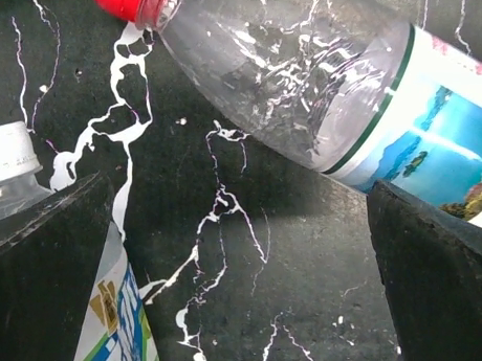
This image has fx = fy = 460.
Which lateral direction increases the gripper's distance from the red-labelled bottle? left
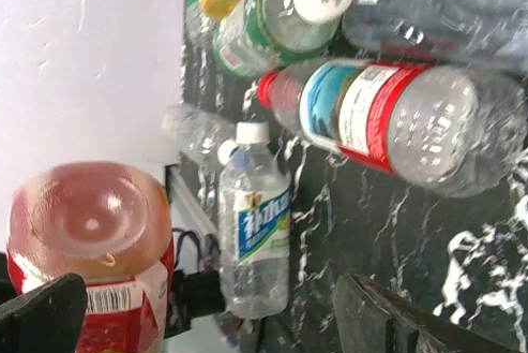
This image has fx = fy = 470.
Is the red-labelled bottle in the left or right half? left
